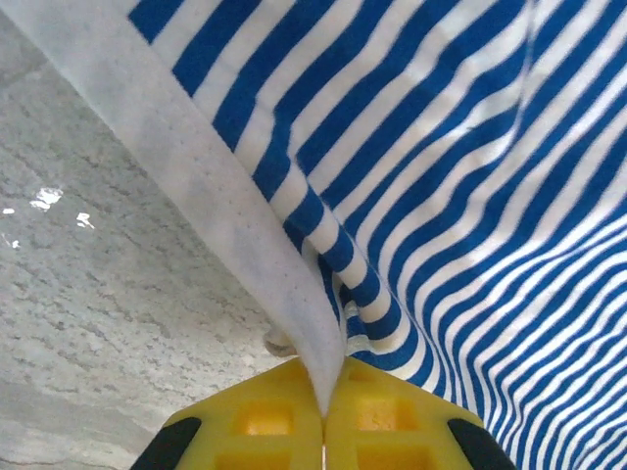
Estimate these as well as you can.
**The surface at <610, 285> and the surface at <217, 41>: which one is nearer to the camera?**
The surface at <217, 41> is nearer.

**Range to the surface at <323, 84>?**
Roughly 7.8cm.

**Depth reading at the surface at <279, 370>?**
8.1cm or so.

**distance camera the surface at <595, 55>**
The camera is 8.6cm from the surface at <595, 55>.

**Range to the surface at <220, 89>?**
7.3cm from the camera.

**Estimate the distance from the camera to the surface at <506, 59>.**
Its depth is about 8.3cm.

